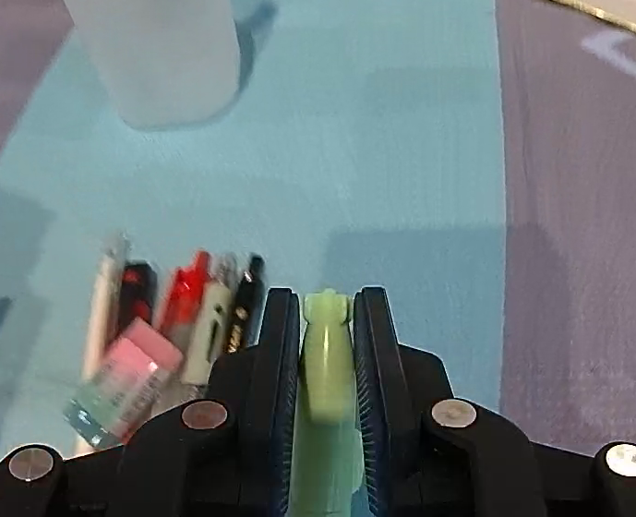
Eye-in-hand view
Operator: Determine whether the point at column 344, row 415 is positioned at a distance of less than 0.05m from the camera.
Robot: No.
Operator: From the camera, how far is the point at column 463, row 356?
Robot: Approximately 0.208m.
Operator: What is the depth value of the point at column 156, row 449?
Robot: Approximately 0.077m.
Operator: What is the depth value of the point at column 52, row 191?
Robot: Approximately 0.252m.
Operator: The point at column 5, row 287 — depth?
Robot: Approximately 0.230m.
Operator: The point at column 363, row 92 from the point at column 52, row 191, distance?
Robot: Approximately 0.160m.
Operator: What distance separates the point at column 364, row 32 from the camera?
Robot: Approximately 0.287m.
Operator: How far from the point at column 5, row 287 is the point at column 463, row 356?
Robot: Approximately 0.197m.
